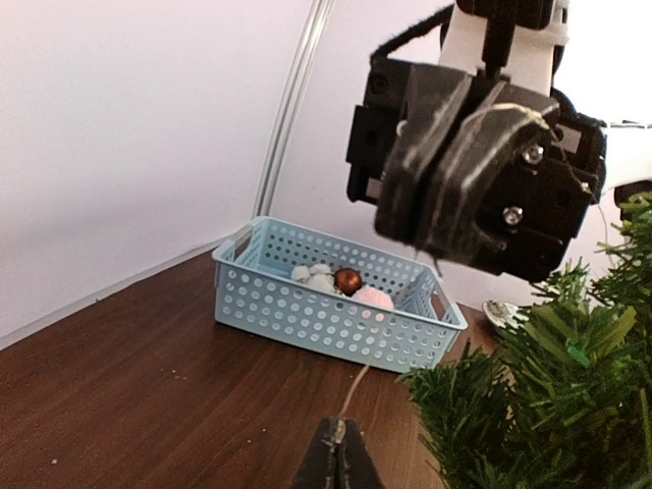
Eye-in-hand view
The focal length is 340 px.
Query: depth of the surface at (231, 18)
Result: approximately 426mm
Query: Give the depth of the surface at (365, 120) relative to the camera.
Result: approximately 134mm
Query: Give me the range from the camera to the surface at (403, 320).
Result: approximately 357mm
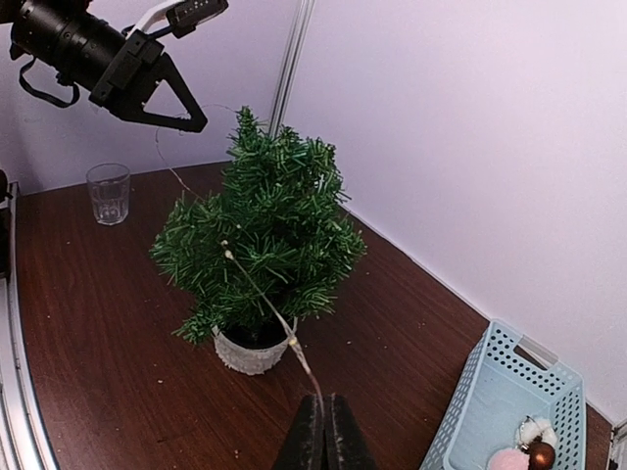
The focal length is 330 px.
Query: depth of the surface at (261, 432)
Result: approximately 323mm
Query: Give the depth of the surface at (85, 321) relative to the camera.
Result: approximately 359mm
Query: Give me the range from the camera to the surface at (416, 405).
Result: approximately 399mm
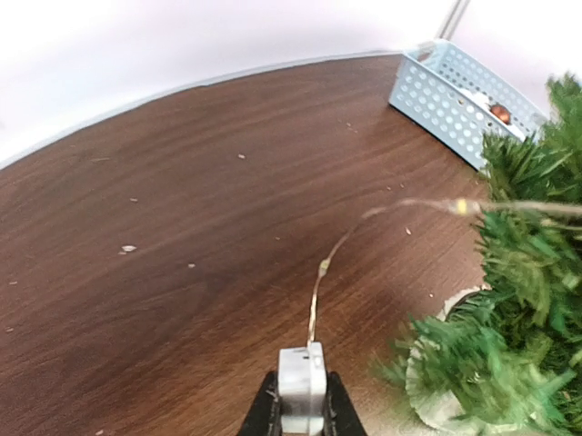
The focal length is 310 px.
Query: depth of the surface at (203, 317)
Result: approximately 206mm
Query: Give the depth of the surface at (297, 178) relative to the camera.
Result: approximately 292mm
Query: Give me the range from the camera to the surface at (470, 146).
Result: approximately 355mm
